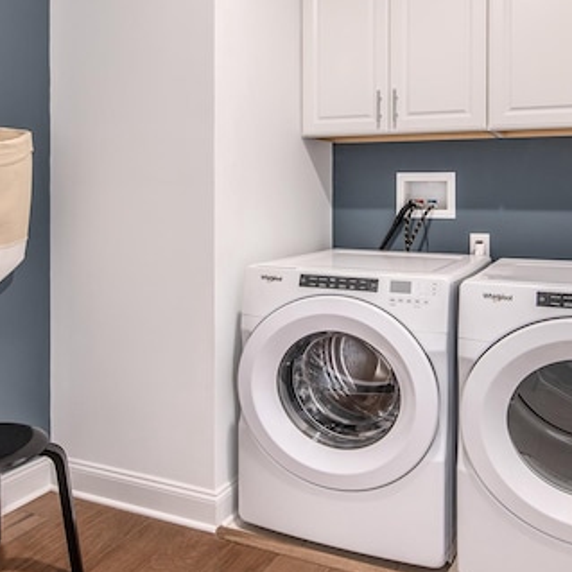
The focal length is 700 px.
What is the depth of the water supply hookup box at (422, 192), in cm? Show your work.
Endpoints: (396, 195), (456, 195)
Real size ≈ 23.8 cm
Size in pixels = 456 - 396 = 60 px
Depth = focal length * real size / size in pixels = 700 * 23.8 / 60 = 277.7 cm
